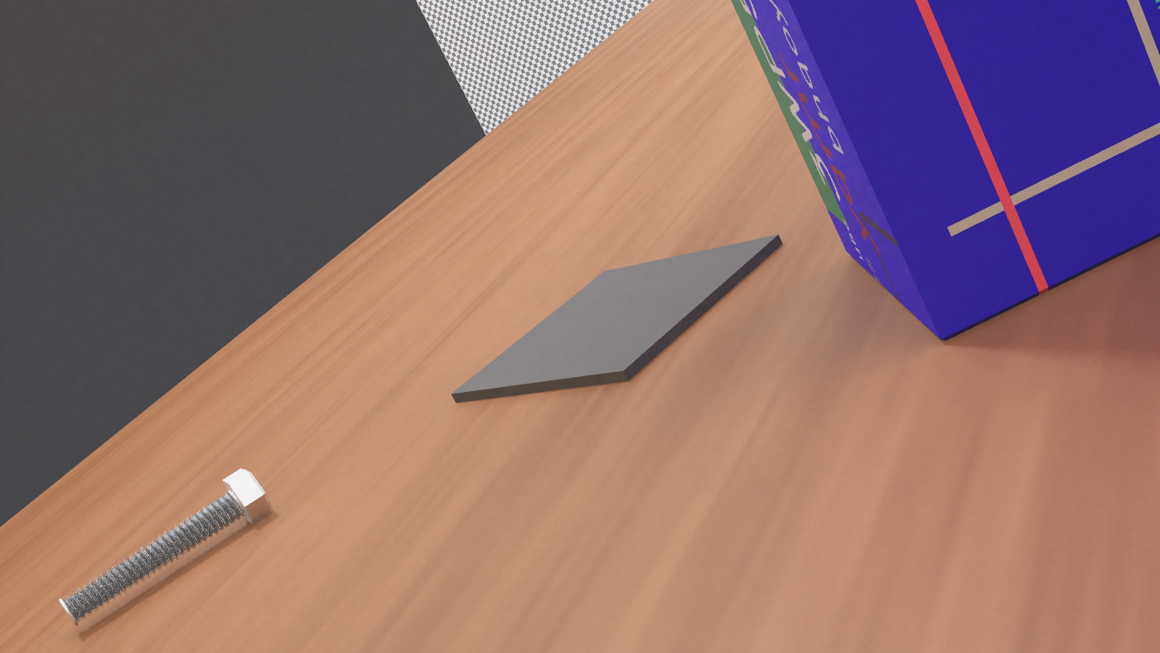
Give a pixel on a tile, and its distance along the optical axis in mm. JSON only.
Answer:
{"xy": [617, 322], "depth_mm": 285}

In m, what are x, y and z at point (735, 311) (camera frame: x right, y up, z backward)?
(0.027, 0.003, -0.264)

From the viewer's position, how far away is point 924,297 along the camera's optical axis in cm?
20.6

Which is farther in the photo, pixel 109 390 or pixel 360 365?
pixel 109 390

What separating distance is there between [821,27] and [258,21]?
0.721m

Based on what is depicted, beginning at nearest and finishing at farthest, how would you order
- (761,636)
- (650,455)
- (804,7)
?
1. (761,636)
2. (804,7)
3. (650,455)

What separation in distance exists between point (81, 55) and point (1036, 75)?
0.636m

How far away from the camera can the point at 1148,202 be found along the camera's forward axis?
204mm

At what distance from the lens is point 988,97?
0.199 meters

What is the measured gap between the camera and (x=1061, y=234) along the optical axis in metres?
0.205

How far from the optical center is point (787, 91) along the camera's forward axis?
237mm

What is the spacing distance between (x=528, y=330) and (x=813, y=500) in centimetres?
14.2

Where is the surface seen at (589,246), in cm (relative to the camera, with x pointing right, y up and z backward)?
(0.2, 1.9, -36.2)

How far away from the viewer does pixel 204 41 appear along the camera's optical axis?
0.825 m

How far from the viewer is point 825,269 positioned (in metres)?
0.262

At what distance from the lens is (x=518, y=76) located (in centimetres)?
398.2

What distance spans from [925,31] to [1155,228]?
4.3 cm

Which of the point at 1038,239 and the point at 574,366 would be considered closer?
the point at 1038,239
